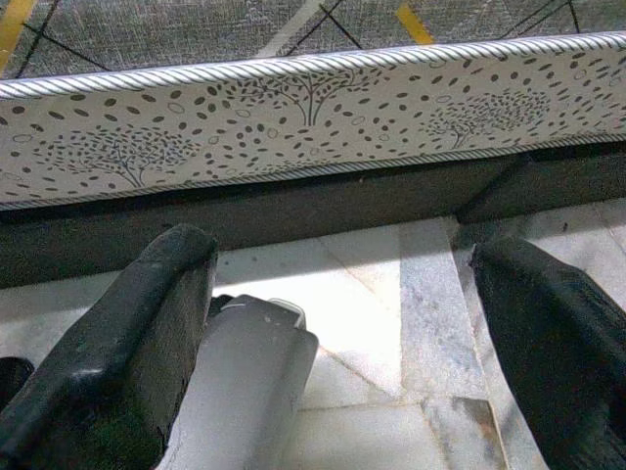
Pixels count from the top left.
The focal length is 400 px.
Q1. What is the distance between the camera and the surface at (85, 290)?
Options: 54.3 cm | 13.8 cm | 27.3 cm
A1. 54.3 cm

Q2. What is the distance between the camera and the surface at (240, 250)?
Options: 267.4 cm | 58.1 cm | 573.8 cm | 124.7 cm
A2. 58.1 cm

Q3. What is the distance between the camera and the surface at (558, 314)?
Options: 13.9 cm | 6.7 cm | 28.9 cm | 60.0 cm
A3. 6.7 cm

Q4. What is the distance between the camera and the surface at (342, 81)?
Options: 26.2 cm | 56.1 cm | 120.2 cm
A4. 26.2 cm

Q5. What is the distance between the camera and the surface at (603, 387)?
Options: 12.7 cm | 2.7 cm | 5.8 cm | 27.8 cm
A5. 5.8 cm

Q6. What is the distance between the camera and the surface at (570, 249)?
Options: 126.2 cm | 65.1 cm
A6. 65.1 cm

